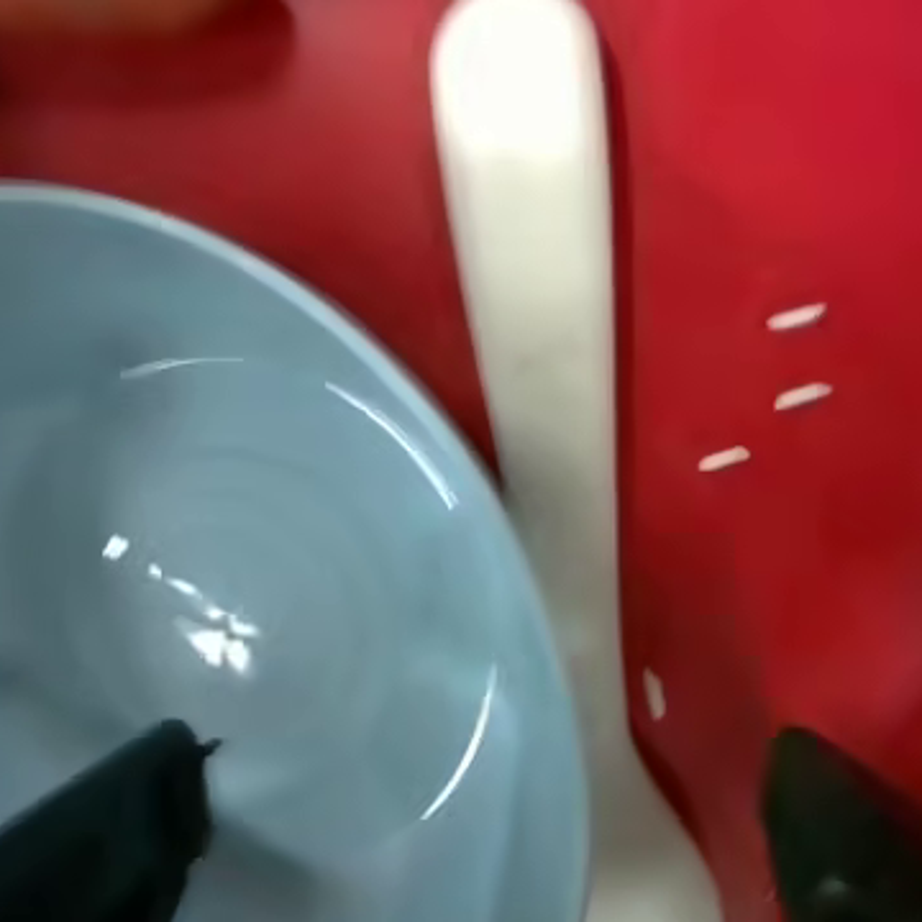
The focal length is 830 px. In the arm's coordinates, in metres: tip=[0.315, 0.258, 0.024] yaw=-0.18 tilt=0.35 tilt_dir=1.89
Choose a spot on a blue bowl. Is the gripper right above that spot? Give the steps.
Blue bowl: at (83, 503)
Going straight down, the gripper lands at: (514, 673)
Gap right in the image ~ -0.066 m
Gap up in the image ~ 0.024 m
Image right, in the arm's axes = (cos(yaw), sin(yaw)) = (cos(-0.18), sin(-0.18)) = (0.984, -0.179)
Image up, in the arm's axes = (-sin(yaw), cos(yaw)) = (0.179, 0.984)
Move = gap right * image right + gap up * image up = -0.066 * (0.984, -0.179) + 0.024 * (0.179, 0.984) = (-0.061, 0.035) m
New position = tip + move = (0.315, 0.258) + (-0.061, 0.035) = (0.254, 0.293) m
Length of the move = sqrt((-0.061)**2 + 0.035**2) = 0.070 m
Lined up (within 0.02 m)? 0.070 >= 0.02, so no
